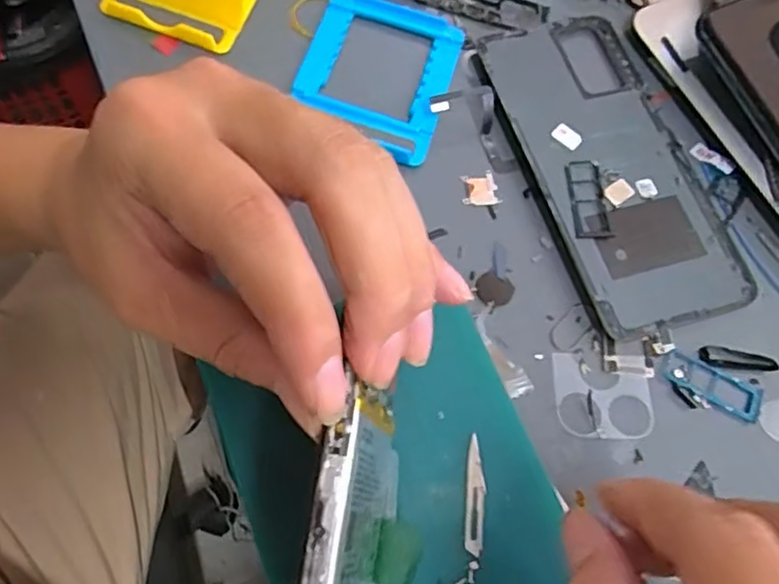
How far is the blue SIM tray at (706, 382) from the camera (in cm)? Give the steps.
Endpoints: (661, 370), (761, 409)
Real span ≈ 4.4 cm
Apparent span = √((761 − 661)² + (409 − 370)²) = 107 px
Focal length ≈ 620 px
Depth = focal length × real span / apparent span = 620 × 4.4 / 107 = 25.5 cm
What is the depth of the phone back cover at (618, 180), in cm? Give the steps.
Endpoints: (536, 28), (690, 322)
Real span ≈ 15.4 cm
Apparent span = √((690 − 536)² + (322 − 28)²) = 332 px
Depth = focal length × real span / apparent span = 620 × 15.4 / 332 = 28.8 cm
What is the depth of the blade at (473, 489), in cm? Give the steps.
Endpoints: (476, 434), (472, 559)
Real span ≈ 4.5 cm
Apparent span = √((476 − 472)² + (559 − 434)²) = 125 px
Depth = focal length × real span / apparent span = 620 × 4.5 / 125 = 22.3 cm
